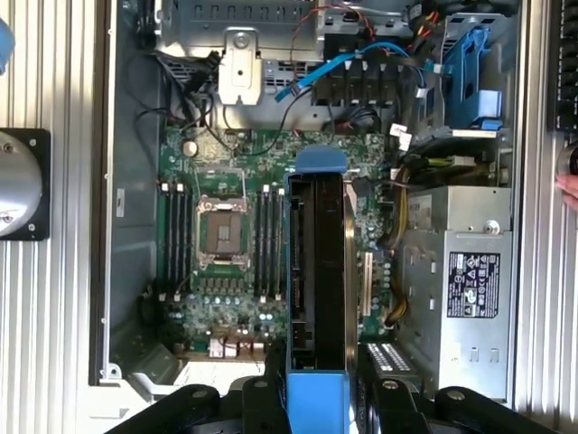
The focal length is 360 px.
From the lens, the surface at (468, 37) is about 14.9 in away.
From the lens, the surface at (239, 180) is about 19.4 in away.
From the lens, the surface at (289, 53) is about 16.0 in away.
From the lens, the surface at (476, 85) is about 14.9 in away.
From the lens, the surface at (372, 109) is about 18.8 in away.
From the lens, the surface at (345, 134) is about 19.3 in away.
